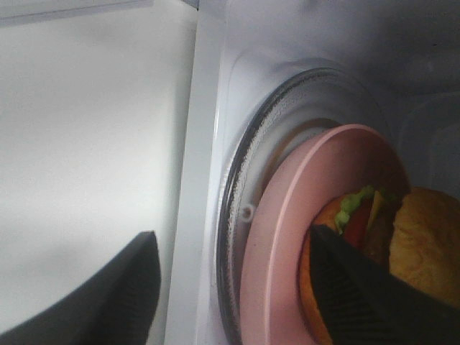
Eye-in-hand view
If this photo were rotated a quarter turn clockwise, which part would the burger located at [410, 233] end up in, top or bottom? bottom
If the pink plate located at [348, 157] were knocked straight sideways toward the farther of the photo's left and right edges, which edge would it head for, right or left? left
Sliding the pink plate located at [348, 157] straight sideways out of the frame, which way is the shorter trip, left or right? right
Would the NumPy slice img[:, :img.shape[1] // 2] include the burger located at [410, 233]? no
